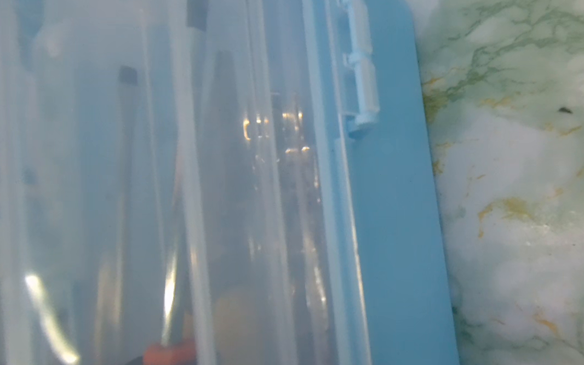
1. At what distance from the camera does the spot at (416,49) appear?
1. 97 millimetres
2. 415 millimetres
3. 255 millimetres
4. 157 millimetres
4
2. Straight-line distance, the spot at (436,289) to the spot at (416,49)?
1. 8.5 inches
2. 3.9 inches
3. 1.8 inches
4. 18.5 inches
2
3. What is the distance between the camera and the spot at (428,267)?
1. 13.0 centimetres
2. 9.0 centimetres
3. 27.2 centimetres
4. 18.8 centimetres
1
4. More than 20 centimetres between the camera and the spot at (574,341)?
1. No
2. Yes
1
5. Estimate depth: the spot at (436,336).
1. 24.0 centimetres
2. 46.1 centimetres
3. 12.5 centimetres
3
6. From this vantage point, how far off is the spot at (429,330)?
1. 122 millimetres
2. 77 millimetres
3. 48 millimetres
1
